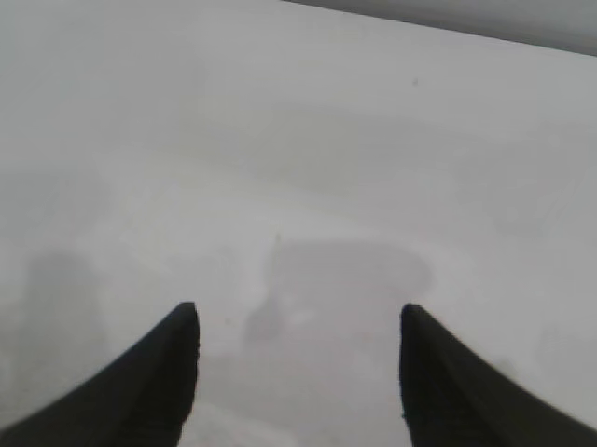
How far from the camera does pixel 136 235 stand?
294 millimetres

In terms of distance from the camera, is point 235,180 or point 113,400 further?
point 235,180

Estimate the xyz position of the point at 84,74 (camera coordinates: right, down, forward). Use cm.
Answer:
(-14.6, -9.4, 32.6)

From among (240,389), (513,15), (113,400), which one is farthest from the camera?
(513,15)

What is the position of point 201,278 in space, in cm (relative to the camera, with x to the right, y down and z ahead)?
(-5.9, 3.9, 28.4)

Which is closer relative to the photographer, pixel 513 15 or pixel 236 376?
pixel 236 376

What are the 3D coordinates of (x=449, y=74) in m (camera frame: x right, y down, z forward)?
(0.094, -0.089, 0.305)

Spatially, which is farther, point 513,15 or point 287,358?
point 513,15

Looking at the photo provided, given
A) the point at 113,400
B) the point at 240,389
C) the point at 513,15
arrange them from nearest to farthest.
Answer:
the point at 113,400 → the point at 240,389 → the point at 513,15

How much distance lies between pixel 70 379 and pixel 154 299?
2.50 inches

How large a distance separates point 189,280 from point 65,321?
0.076 metres

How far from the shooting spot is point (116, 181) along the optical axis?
0.998ft

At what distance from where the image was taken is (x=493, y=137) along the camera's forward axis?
0.956 ft

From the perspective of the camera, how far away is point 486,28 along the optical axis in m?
0.339

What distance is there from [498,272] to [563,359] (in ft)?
0.180

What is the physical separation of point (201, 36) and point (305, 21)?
72 mm

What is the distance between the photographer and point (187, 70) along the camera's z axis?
32.1 centimetres

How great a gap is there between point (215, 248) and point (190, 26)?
158 millimetres

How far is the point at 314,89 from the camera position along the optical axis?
310 millimetres

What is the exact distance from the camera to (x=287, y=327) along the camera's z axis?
27.2cm

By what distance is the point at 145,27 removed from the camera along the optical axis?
0.332m

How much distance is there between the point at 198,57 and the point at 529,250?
24.0 centimetres

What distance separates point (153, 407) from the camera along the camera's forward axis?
0.087 metres
